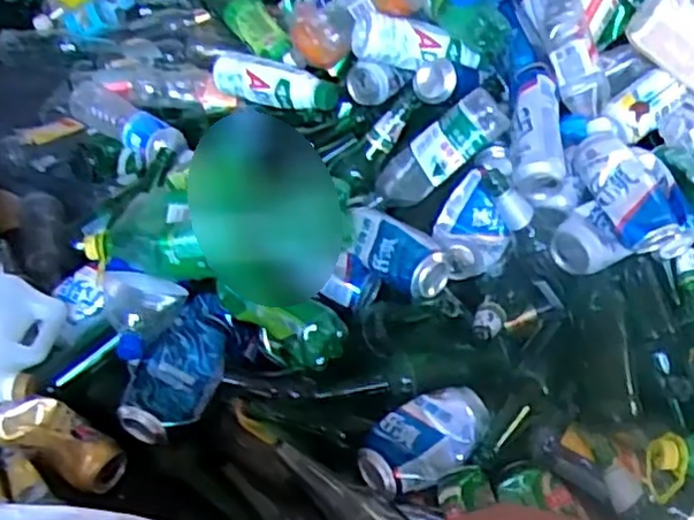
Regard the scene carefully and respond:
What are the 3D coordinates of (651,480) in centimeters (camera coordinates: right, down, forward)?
(33.2, 24.0, 81.5)

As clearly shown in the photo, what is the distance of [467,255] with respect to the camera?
99.0cm

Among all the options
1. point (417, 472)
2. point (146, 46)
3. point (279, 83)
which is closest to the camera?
point (417, 472)

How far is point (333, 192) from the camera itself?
94.1 cm

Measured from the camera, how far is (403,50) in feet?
3.340

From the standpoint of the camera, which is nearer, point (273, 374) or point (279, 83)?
point (273, 374)

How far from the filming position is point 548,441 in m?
0.891

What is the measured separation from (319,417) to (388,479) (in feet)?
0.398

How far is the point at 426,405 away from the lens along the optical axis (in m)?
0.901

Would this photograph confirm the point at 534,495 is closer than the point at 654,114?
Yes

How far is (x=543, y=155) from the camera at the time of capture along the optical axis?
912 mm

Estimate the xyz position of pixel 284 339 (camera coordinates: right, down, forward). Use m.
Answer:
(-0.073, 0.094, 0.902)

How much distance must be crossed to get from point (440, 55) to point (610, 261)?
36.8 cm

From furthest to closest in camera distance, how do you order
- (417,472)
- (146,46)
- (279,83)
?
(146,46) → (279,83) → (417,472)

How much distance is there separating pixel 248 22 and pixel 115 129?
0.835ft

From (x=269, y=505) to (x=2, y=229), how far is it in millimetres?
617

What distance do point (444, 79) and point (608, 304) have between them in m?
0.363

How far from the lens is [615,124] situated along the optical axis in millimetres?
968

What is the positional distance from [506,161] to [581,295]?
19.2cm

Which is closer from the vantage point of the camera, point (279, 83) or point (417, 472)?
point (417, 472)

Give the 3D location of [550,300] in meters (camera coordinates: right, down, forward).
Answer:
(0.263, 0.053, 0.973)

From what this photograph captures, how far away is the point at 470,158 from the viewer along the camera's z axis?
0.958m

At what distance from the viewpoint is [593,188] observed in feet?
2.984
